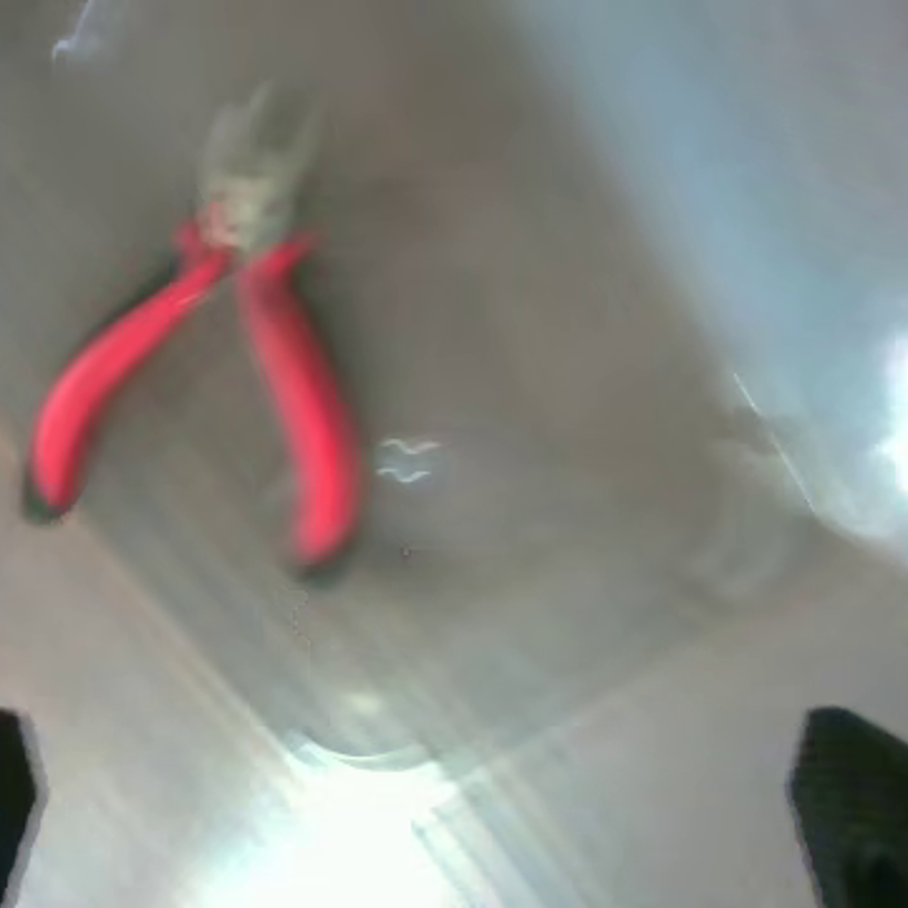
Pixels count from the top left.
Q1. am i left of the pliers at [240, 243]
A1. No.

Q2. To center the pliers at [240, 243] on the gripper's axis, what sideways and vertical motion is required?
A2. Shift 1.6 in left and 1.4 in up.

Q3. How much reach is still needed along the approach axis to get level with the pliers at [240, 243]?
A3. 5.0 in along the approach axis.

